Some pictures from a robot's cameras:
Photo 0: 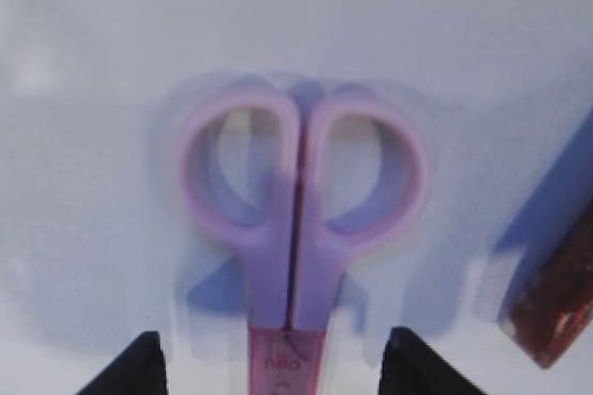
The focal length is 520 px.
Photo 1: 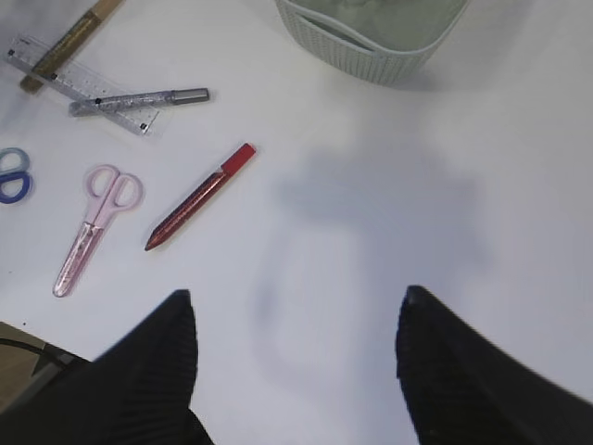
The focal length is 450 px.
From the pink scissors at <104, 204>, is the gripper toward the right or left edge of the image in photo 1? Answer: right
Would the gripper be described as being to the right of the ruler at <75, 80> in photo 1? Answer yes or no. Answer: yes
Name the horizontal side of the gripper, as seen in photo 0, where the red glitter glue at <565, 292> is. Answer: right
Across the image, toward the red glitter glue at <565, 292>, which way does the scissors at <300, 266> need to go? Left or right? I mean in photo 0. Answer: right
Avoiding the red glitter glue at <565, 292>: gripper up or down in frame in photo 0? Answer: down
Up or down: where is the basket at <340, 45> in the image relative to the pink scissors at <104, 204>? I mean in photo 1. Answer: up
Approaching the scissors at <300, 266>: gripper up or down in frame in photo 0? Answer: up
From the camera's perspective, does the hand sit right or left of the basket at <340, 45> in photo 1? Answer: left
